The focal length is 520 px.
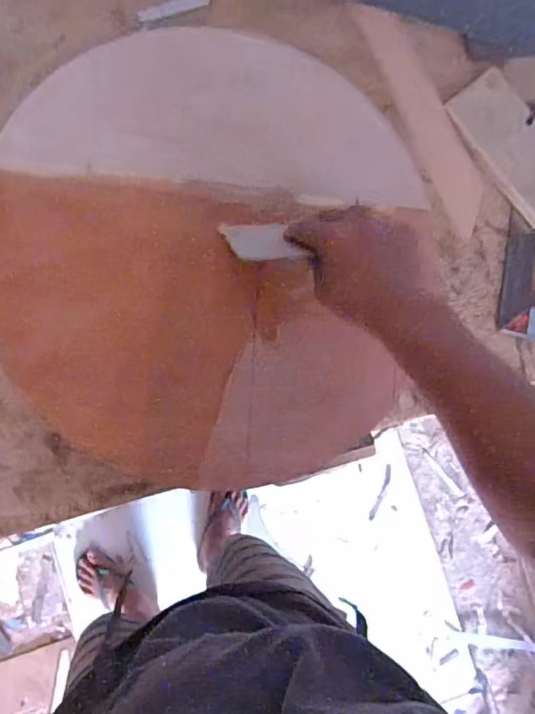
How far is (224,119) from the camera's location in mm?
598

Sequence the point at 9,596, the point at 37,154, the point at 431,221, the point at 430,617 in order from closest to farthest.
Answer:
the point at 37,154
the point at 431,221
the point at 9,596
the point at 430,617

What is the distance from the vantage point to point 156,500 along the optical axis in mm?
1289

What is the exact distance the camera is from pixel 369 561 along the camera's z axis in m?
1.366

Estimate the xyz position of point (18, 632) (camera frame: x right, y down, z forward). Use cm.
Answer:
(-60.7, 67.2, 114.5)

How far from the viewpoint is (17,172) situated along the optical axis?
21.10 inches

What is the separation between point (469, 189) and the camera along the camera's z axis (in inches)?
27.08

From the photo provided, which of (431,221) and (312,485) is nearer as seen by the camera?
(431,221)

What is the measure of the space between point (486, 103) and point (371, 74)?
5.66 inches

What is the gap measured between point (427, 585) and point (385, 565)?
12.7cm

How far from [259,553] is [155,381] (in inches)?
16.32

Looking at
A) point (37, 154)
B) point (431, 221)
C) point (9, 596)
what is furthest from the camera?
point (9, 596)

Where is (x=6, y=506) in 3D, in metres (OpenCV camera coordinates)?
(-0.284, 0.162, 0.527)

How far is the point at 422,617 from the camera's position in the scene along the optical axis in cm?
134.0

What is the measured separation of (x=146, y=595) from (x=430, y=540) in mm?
771

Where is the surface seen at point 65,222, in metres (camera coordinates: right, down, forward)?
(-0.213, -0.138, 0.552)

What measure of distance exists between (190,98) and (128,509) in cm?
98.8

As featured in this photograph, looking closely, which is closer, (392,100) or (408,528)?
(392,100)

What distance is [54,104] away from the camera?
557 mm

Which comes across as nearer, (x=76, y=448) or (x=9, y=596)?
(x=76, y=448)

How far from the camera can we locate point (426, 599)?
1355 mm

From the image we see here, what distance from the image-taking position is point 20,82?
0.599 metres

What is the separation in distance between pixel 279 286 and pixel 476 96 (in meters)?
0.354
